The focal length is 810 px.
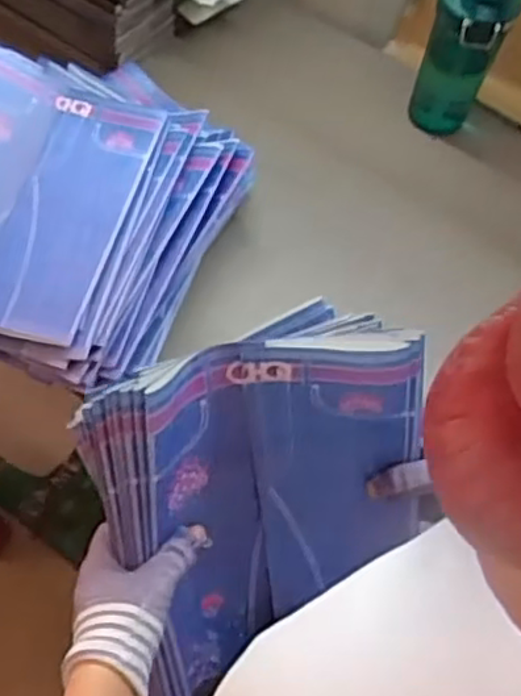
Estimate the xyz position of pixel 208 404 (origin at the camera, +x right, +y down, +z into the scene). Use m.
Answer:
(-0.036, 0.038, 0.554)

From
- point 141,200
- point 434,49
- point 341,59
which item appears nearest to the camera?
point 141,200

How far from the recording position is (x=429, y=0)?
1.026 m

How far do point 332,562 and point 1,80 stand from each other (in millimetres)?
586

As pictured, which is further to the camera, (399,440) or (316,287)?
(316,287)

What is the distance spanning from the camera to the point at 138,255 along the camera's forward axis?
0.790 meters

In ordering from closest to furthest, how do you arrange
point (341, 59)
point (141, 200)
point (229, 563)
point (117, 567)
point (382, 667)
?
point (382, 667)
point (117, 567)
point (229, 563)
point (141, 200)
point (341, 59)

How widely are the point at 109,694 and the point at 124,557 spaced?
8.5 centimetres

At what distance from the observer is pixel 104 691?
47.1 centimetres

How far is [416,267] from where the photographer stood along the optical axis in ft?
2.828

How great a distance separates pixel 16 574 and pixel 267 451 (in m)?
1.032

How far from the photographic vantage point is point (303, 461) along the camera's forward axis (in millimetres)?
594

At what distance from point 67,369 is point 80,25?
458 millimetres

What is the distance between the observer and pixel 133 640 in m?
0.490

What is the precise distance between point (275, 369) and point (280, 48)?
2.168ft

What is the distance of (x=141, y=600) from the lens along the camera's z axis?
509 mm

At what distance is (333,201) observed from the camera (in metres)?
0.892

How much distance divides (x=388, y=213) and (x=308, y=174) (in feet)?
0.329

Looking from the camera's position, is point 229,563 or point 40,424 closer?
point 229,563

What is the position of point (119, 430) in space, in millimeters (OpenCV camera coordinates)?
(-88, 51, 502)

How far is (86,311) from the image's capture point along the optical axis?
2.519 feet

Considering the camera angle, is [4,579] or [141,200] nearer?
[141,200]

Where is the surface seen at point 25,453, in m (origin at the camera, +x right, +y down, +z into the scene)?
(-0.455, 0.203, 1.562)
